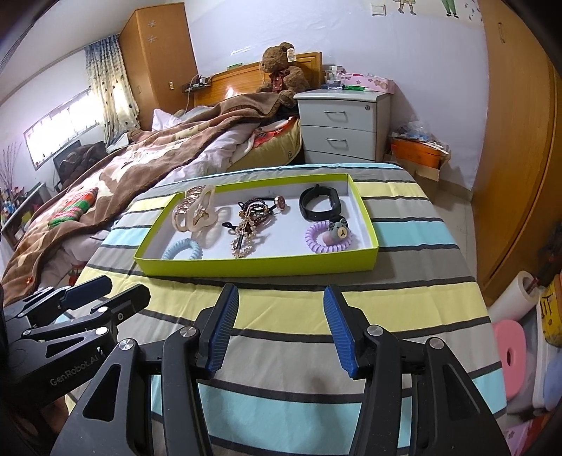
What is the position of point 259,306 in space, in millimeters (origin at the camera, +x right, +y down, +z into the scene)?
(-19, 66, 195)

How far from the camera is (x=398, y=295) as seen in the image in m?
0.177

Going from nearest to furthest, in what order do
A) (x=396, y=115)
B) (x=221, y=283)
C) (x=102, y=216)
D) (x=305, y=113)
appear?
(x=221, y=283) → (x=102, y=216) → (x=305, y=113) → (x=396, y=115)

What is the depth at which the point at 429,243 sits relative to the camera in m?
0.213

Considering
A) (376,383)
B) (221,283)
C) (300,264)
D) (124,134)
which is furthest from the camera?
(124,134)

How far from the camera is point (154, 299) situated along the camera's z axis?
21.4cm

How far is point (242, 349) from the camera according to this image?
16.4cm

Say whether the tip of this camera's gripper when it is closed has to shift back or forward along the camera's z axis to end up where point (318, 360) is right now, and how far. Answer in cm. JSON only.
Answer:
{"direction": "forward", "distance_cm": 2.0}

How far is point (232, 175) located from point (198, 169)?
31.4 centimetres

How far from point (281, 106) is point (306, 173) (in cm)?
87.0

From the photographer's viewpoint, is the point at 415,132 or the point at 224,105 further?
the point at 224,105

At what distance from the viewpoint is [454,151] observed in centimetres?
90.2

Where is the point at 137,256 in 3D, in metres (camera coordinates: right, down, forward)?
(-0.178, 0.026, 0.229)

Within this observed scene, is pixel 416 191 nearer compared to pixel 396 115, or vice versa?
pixel 416 191

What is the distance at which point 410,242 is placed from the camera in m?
0.221

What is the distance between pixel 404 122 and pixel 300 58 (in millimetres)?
760

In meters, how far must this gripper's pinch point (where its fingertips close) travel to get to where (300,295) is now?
0.073

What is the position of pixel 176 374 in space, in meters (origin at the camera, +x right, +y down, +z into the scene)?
(-0.033, 0.044, 0.053)

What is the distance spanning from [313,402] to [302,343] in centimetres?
5.2

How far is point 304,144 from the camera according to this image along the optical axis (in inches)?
41.16

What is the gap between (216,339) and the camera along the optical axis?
0.251ft

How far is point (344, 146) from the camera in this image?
3.046ft

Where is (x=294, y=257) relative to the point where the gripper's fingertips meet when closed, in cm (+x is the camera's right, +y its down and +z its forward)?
(1.3, -1.7, 6.3)

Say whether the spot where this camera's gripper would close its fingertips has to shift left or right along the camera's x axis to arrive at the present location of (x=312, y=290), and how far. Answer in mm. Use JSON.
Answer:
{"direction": "right", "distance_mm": 30}

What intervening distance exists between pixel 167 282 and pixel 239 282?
3.65 inches

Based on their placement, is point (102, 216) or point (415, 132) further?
point (415, 132)

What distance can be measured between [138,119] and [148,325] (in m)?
2.833
